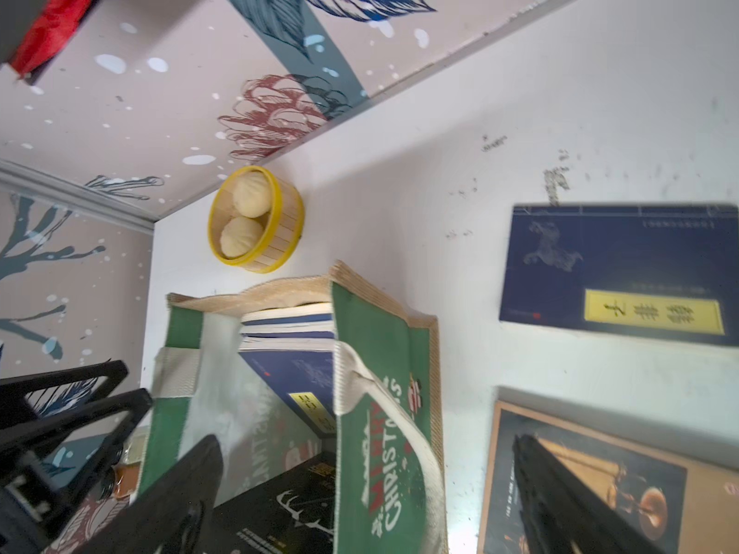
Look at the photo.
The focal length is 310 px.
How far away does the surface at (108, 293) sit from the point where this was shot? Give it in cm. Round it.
Around 70 cm.

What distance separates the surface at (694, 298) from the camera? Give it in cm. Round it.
It's 27 cm away.

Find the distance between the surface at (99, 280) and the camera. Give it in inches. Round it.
About 27 in.

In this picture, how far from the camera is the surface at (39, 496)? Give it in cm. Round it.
About 18 cm.

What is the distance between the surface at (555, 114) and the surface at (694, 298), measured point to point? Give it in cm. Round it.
Estimated: 23 cm.

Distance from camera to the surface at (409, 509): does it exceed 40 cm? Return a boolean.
False

